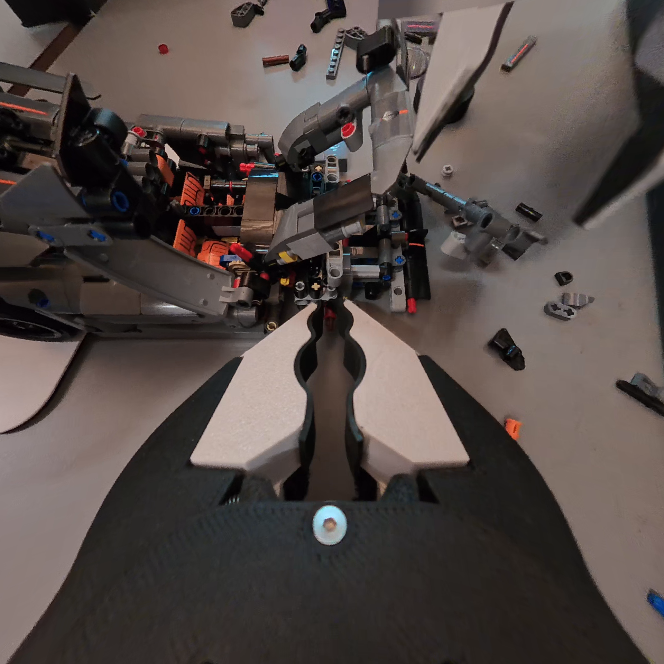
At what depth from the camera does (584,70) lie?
229 mm

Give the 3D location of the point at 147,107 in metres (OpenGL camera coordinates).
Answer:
(-0.156, 0.190, -0.236)

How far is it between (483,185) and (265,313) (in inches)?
6.96

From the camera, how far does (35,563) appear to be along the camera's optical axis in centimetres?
13.4

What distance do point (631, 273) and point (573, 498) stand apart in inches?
5.47

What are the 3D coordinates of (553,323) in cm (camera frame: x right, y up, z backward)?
(12.9, 0.5, -16.3)

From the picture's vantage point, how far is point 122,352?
0.17 m

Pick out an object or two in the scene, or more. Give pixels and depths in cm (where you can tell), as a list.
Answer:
- small red pin (329,316)
- grey sub-assembly (485,222): 14.2 cm

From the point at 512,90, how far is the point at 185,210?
0.27 meters

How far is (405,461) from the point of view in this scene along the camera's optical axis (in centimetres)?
6.3

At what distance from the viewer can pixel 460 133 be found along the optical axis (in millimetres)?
213

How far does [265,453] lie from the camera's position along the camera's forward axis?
6.5 centimetres

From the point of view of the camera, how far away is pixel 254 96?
23.5cm

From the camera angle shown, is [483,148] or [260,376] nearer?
[260,376]

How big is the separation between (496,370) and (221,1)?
0.43 m

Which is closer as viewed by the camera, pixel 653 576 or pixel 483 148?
pixel 653 576

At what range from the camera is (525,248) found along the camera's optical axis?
0.569 ft
